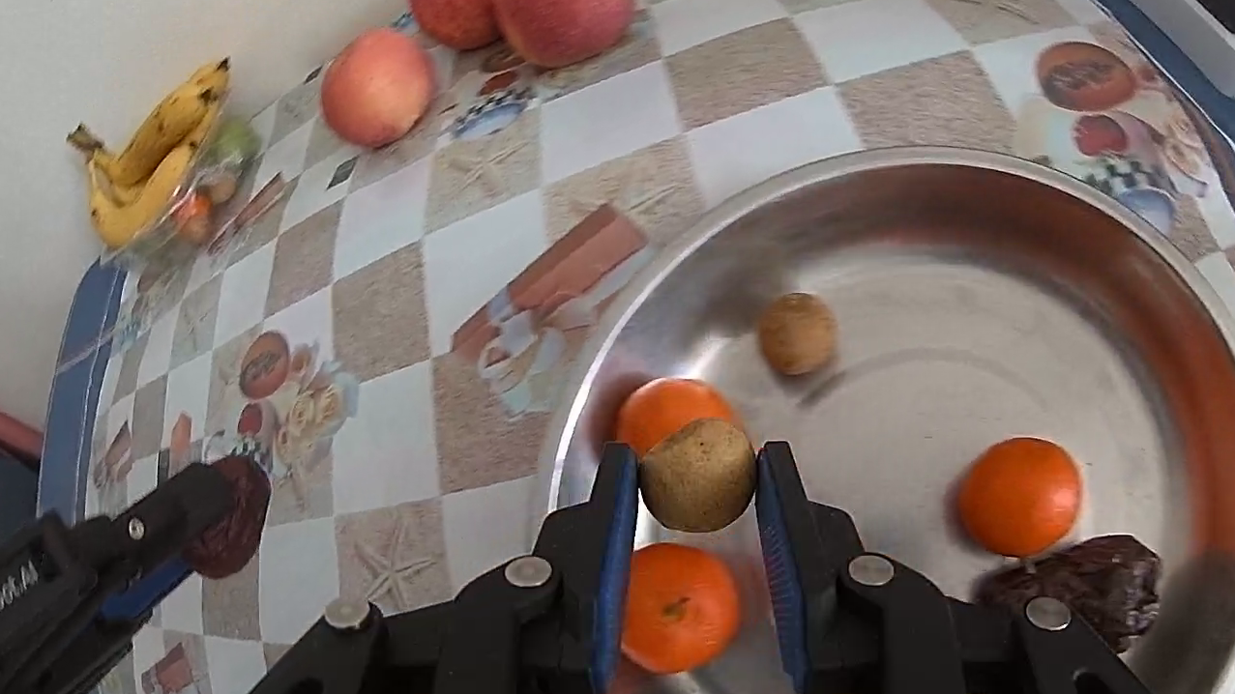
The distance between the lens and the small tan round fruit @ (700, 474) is 4.4 inches.
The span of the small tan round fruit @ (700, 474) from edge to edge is 0.9 inches.
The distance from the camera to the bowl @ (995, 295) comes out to 7.2 inches.
